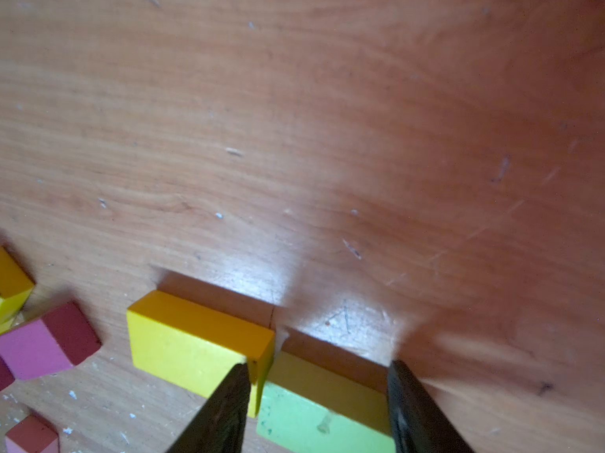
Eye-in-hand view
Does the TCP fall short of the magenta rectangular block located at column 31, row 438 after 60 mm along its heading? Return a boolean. false
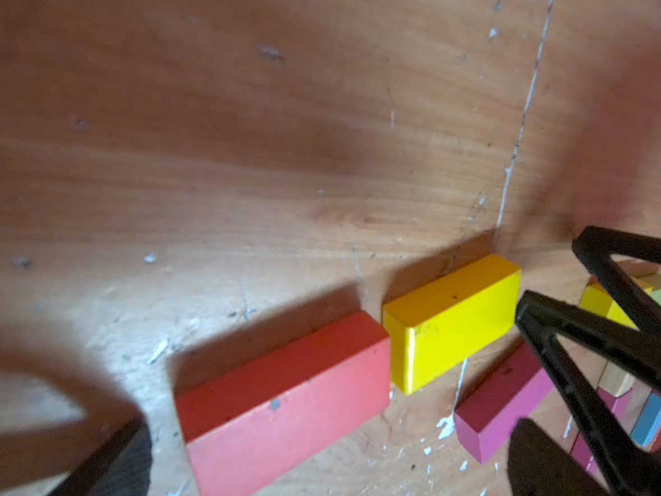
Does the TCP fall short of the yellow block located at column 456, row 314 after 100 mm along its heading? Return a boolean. false
